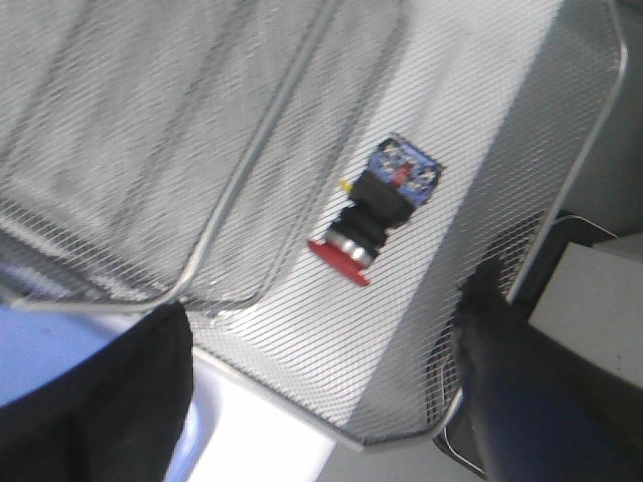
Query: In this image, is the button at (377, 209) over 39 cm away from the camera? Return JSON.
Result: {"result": false}
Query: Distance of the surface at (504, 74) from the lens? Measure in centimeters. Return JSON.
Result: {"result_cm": 35.8}
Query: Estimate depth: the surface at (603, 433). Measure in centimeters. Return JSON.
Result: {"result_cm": 6.3}
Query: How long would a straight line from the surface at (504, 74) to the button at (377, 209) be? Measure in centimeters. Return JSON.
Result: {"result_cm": 17.0}
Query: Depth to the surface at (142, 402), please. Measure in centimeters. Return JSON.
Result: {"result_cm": 8.4}
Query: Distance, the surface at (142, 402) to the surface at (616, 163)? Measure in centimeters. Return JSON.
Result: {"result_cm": 112.8}
